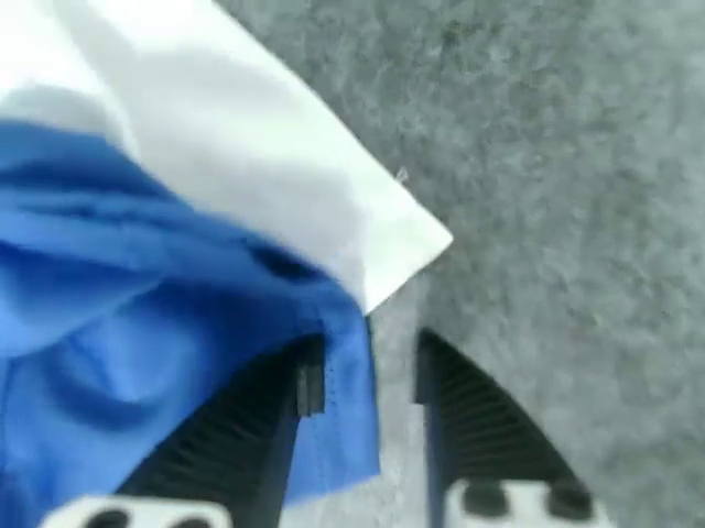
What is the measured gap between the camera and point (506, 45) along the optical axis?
9.6cm

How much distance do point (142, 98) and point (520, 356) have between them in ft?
0.336

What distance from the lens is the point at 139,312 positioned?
9.5 cm

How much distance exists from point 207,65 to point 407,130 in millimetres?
40

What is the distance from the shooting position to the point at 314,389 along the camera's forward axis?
109 mm

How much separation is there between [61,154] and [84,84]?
0.014 meters

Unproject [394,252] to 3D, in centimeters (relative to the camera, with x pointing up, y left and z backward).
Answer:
(0.3, -1.0, -11.0)

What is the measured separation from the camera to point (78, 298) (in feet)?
0.291

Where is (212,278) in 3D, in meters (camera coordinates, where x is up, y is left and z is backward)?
(-0.002, 0.028, -0.099)

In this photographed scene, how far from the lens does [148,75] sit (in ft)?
0.305

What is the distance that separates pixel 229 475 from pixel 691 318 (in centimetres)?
11.2

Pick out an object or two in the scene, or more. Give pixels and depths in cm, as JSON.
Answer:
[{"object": "white shirt", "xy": [241, 143], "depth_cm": 10.0}]

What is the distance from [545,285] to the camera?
117 mm

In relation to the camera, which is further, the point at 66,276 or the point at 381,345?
the point at 381,345

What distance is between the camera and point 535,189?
0.108 metres

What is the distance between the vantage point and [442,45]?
96 millimetres

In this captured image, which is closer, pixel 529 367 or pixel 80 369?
pixel 80 369
